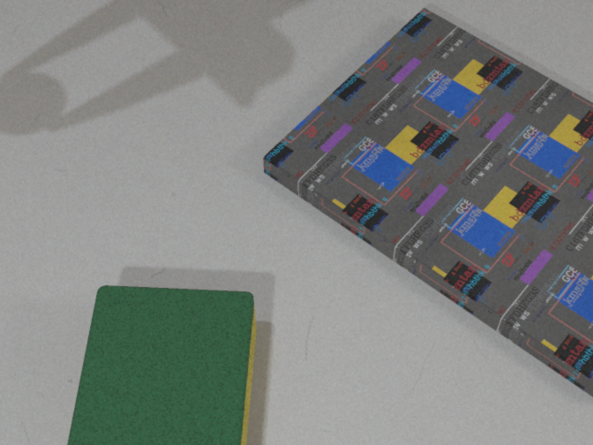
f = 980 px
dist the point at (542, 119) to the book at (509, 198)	57 millimetres
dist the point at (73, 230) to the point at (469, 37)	246 millimetres
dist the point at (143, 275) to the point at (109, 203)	49 millimetres
